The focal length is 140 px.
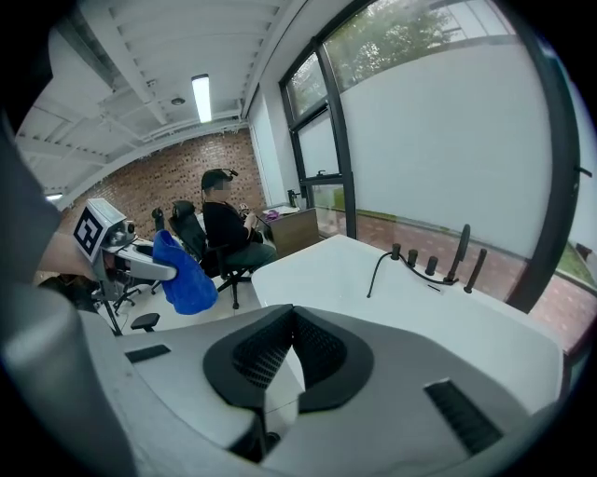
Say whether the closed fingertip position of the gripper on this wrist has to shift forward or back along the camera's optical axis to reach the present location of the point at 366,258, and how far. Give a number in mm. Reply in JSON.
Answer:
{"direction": "forward", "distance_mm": 712}

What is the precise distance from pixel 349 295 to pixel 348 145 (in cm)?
136.7

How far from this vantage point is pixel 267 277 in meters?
0.853

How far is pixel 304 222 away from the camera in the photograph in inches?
51.25

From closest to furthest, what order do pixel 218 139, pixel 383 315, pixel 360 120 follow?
pixel 383 315, pixel 360 120, pixel 218 139

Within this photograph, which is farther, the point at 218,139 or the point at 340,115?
the point at 218,139

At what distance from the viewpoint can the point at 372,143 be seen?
0.971 metres

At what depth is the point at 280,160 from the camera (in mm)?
1926

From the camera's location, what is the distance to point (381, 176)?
1.036 m

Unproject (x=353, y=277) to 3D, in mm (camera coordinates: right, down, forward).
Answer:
(400, 279, 933)

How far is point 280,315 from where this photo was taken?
9.0 centimetres

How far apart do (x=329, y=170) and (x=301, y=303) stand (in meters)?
1.453

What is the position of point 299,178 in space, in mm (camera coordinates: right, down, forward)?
(56, -926, 2090)

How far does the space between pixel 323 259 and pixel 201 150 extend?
3.354 metres

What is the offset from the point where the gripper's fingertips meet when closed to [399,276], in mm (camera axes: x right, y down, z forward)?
(549, 149, 520)

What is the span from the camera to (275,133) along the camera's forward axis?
1.771 meters

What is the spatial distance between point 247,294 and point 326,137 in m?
1.965

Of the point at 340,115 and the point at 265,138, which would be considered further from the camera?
the point at 265,138

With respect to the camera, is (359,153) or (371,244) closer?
(359,153)

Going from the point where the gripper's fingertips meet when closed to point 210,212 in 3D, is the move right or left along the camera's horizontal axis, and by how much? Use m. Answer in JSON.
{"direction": "left", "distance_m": 0.692}

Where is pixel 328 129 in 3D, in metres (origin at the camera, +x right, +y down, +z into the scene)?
(0.356, -1.194, 1.295)

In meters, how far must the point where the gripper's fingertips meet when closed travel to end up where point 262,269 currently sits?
0.798

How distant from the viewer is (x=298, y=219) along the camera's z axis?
4.164 feet

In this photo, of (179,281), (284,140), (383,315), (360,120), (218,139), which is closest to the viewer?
(179,281)

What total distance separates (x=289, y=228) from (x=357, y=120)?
117.7 cm

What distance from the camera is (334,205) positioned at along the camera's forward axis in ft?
6.104

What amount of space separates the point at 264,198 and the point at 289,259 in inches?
108.05
